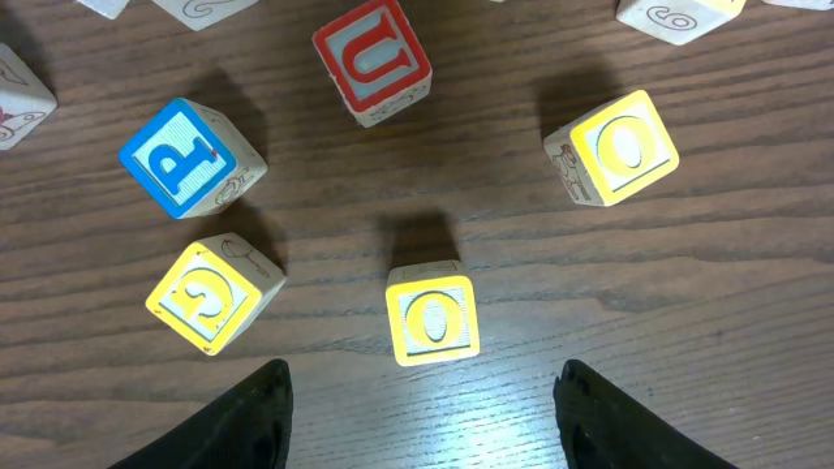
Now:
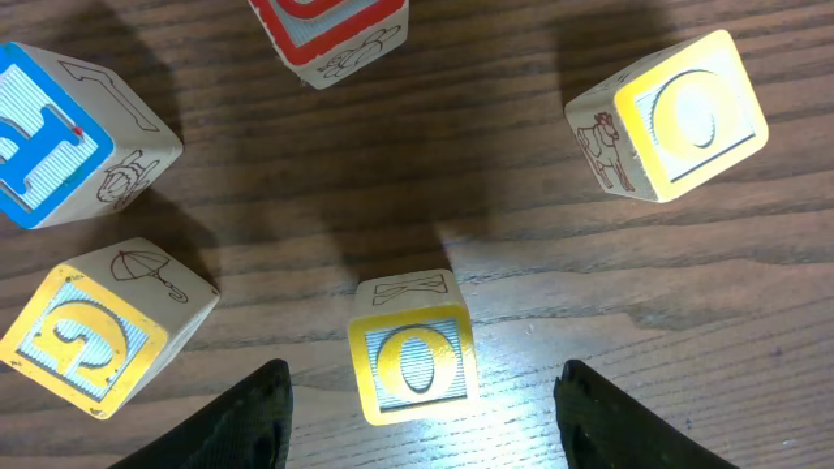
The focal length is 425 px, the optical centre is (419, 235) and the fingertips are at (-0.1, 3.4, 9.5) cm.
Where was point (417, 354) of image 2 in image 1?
[434, 312]
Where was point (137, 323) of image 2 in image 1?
[240, 285]
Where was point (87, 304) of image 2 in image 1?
[208, 271]
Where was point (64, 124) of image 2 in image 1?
[206, 149]
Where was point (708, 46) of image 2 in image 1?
[633, 100]
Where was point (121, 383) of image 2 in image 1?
[226, 329]
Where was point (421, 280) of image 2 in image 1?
[437, 265]
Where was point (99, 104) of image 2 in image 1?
[225, 137]
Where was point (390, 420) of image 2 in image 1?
[415, 362]
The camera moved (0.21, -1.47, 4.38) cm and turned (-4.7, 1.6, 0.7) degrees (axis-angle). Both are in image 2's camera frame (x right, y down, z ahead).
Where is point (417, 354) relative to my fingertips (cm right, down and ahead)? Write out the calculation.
Match in image 1: (434, 312)
Lens distortion: small
Without the rotation = (434, 312) rotated by (4.7, -1.6, -0.7) degrees = (423, 276)
Disparity in y = 276 - 354 = -78 px
Pixels from centre = 276 - 235 = 41 px
Depth = (focal length * move down - pixels from centre * move ahead) / disparity = (425 * (-1.47) - 41 * 4.38) / (-78) = (-624.75 - 179.58) / (-78) = -804.33 / (-78) = 10.3 cm
Right of the camera = (x - centre x) * depth / focal length = (417 - 419) * 10.3 / 425 = 0.0 cm
Down from the camera = (y - centre y) * depth / focal length = (354 - 235) * 10.3 / 425 = 2.9 cm
Offset = (right, down, depth) - fingertips = (0.0, 2.9, 10.3) - (-0.1, 3.4, 9.5) = (0.1, -0.5, 0.8) cm
Would the fingertips close on that exact spot? maybe
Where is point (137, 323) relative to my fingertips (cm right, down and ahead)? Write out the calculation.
Match in image 1: (240, 285)
Lens distortion: small
Without the rotation = (240, 285) rotated by (4.7, -1.6, -0.7) degrees = (227, 253)
Disparity in x = 227 - 137 = 90 px
Pixels from centre = 227 - 419 = -192 px
Depth = (focal length * move right - pixels from centre * move ahead) / disparity = (425 * 0.21 - (-192) * 4.38) / 90 = (89.25 - (-840.96)) / 90 = 930.21 / 90 = 10.3 cm
Right of the camera = (x - centre x) * depth / focal length = (137 - 419) * 10.3 / 425 = -6.8 cm
Down from the camera = (y - centre y) * depth / focal length = (323 - 235) * 10.3 / 425 = 2.1 cm
Offset = (right, down, depth) - fingertips = (-6.8, 2.1, 10.3) - (-0.1, 3.4, 9.5) = (-6.7, -1.3, 0.8) cm
Would the fingertips close on that exact spot? no
